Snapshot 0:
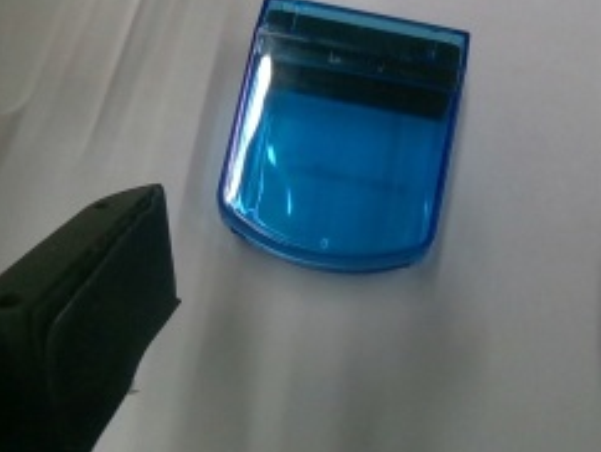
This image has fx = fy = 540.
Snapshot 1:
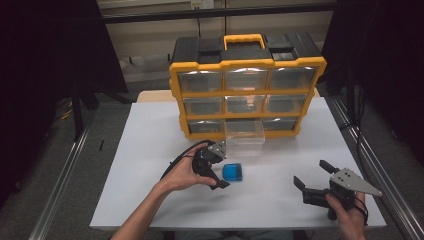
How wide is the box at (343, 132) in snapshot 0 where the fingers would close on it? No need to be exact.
5 centimetres
